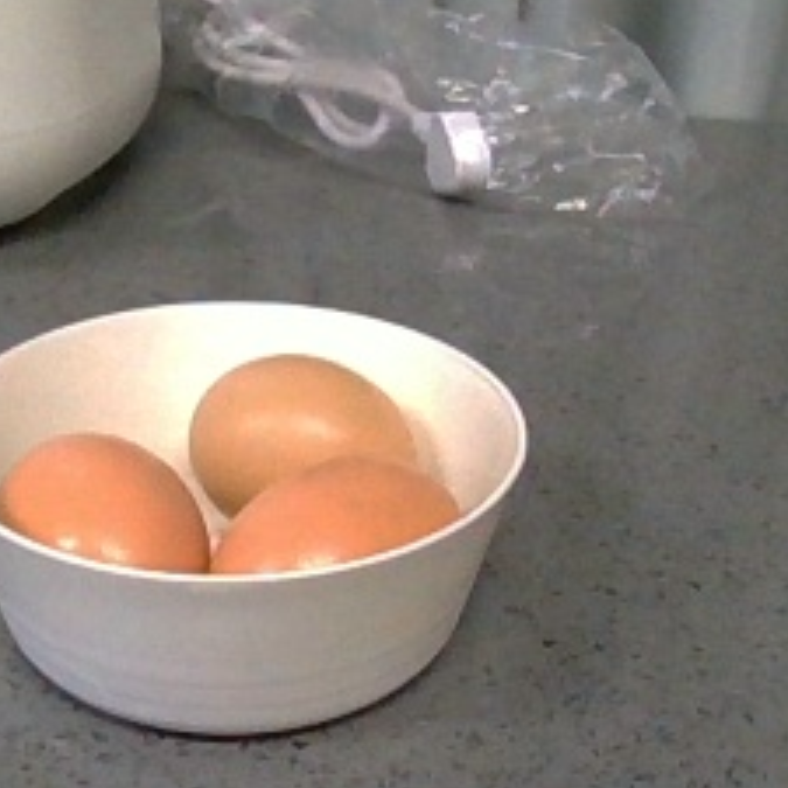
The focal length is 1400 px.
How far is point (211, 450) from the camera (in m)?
0.31
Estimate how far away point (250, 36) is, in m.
0.67
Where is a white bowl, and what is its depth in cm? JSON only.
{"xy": [190, 653], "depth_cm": 25.0}
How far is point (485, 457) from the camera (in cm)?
29.6
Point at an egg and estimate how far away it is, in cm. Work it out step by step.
Position in the image: (96, 495)
Opposite edges: (13, 468), (209, 533)
Size in pixels = sqrt((209 - 13)^2 + (533 - 468)^2) = 206 px
Physical size ≈ 4.2 cm
Depth = focal length * physical size / size in pixels = 1400 * 4.2 / 206 = 28.5 cm
